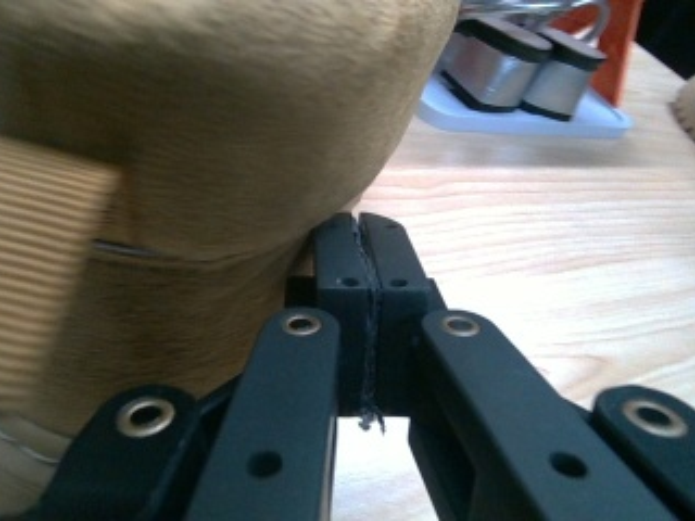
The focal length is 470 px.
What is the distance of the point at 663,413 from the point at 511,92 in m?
0.332

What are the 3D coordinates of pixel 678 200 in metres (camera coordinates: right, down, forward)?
(0.270, -0.049, 0.397)

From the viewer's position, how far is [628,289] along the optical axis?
0.952 feet

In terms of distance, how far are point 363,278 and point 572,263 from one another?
0.780 feet

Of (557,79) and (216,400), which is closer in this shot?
(216,400)

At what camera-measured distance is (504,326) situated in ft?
0.766

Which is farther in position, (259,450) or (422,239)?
(422,239)

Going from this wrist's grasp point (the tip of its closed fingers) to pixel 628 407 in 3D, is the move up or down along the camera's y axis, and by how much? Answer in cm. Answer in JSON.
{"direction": "down", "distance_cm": 1.7}

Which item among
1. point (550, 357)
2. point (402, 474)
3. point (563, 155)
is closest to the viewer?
point (402, 474)

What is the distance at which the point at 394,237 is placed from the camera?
0.110 metres

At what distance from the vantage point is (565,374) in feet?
0.744

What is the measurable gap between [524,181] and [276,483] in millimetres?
322

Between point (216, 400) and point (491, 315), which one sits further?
point (491, 315)

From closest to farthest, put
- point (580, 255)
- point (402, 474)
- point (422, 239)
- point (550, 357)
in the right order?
point (402, 474)
point (550, 357)
point (422, 239)
point (580, 255)

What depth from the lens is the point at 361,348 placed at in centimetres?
8.7

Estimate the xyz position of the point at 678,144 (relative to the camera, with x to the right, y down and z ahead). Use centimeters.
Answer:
(33.1, -11.7, 48.6)

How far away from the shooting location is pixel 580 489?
0.162ft

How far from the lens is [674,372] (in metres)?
0.255

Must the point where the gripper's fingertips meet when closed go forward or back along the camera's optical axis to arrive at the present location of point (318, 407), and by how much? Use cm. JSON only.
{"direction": "back", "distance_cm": 5.2}

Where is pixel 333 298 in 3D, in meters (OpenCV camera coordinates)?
(-0.003, 0.007, 0.085)

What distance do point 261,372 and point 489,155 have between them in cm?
30.9

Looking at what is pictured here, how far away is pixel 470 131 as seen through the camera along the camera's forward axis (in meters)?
0.353

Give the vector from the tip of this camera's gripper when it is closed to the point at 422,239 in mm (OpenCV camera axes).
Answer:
(36, -13, 143)

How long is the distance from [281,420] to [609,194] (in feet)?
1.227

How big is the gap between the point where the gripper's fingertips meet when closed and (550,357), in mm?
158

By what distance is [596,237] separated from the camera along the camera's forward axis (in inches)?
12.42

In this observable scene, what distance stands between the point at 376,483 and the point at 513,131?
300 millimetres
